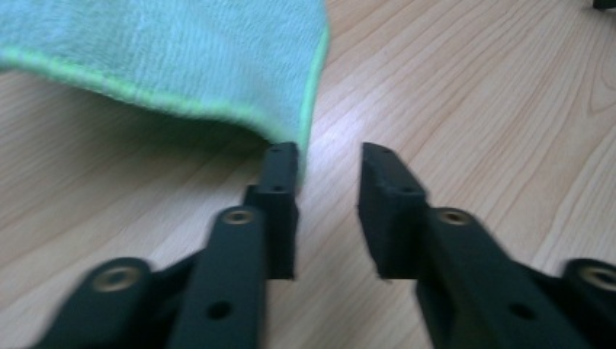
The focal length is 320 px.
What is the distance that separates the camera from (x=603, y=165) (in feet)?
0.54

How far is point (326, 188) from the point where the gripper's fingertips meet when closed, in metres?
0.03

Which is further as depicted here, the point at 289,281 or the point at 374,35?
the point at 374,35

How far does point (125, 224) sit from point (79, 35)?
0.07 metres

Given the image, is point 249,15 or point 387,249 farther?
point 249,15

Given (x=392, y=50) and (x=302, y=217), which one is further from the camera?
(x=392, y=50)

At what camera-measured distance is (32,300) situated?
10.4 cm

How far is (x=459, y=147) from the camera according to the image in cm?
15.5

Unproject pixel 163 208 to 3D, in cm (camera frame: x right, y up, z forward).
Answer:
(-5.7, -1.3, 12.3)

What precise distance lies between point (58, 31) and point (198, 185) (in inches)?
2.63

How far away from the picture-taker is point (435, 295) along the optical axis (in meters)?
0.07

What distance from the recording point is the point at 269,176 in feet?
0.28

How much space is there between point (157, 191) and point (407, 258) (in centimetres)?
9.8

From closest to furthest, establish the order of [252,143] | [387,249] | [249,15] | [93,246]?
1. [387,249]
2. [93,246]
3. [252,143]
4. [249,15]

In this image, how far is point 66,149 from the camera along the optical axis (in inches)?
5.01

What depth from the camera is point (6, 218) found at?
0.11m

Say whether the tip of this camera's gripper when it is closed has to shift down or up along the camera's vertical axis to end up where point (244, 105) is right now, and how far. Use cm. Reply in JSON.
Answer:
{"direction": "up", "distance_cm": 2.9}

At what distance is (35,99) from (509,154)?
0.726ft

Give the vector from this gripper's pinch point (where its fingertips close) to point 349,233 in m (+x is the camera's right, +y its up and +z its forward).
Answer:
(0.007, -0.022, 0.018)

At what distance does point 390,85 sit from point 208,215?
0.11 meters

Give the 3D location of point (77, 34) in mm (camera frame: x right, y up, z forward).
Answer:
(-74, 45, 100)

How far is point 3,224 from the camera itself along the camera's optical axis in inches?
4.43

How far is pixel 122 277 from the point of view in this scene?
0.194ft

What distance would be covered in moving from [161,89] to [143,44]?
0.02 meters

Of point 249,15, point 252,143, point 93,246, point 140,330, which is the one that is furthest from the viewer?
point 249,15

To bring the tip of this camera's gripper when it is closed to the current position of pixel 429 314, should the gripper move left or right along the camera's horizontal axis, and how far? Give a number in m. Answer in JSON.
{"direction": "right", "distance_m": 0.017}

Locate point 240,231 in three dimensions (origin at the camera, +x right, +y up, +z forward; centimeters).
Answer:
(-1.5, -1.3, 7.0)
